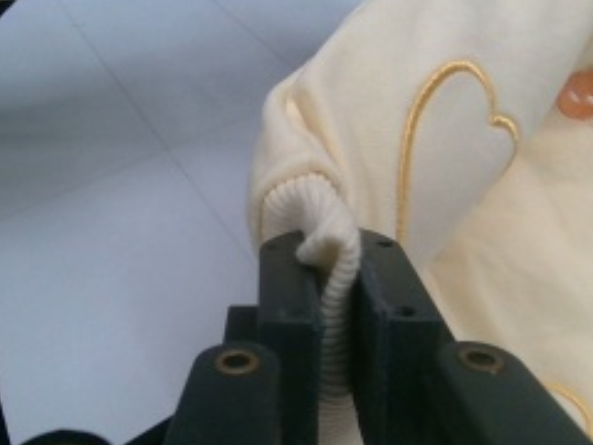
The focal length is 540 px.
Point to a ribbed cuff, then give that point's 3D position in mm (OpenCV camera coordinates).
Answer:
(329, 250), at (6, 5, 96)

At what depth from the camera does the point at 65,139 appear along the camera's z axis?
292mm

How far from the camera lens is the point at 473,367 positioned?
0.071 metres

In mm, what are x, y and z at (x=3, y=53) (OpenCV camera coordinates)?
(-197, -113, 355)

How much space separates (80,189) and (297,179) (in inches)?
7.21

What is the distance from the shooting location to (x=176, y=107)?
30.8 centimetres

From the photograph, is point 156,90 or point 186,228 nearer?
point 186,228

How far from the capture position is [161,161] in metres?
0.277

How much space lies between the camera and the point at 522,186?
0.784 feet

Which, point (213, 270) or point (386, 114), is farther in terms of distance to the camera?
point (213, 270)

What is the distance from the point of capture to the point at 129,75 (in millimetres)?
331

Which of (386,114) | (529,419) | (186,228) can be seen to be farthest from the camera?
(186,228)

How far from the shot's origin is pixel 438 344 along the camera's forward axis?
7.8 cm

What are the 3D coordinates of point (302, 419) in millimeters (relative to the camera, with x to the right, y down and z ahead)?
(1, 29, 79)

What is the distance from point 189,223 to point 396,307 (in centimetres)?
17.9

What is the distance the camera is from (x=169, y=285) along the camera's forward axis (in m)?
0.225

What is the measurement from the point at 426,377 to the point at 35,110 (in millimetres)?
305

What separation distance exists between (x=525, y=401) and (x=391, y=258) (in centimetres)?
3.8
